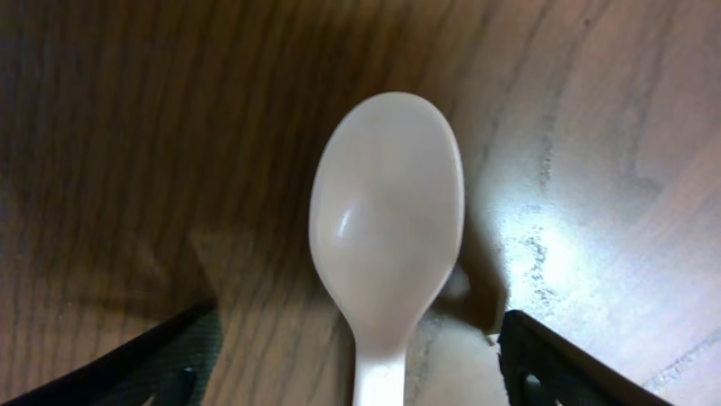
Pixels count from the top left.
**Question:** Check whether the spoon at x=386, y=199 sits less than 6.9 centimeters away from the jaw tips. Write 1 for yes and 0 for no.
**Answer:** 1

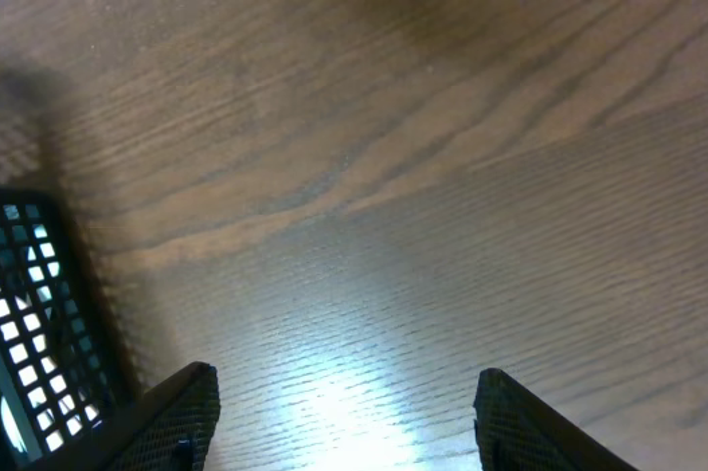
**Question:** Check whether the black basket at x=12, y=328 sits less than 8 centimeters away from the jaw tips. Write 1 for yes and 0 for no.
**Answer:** 0

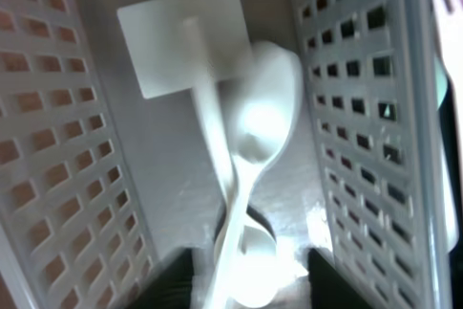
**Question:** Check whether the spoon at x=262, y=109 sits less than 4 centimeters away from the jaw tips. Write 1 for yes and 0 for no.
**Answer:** 0

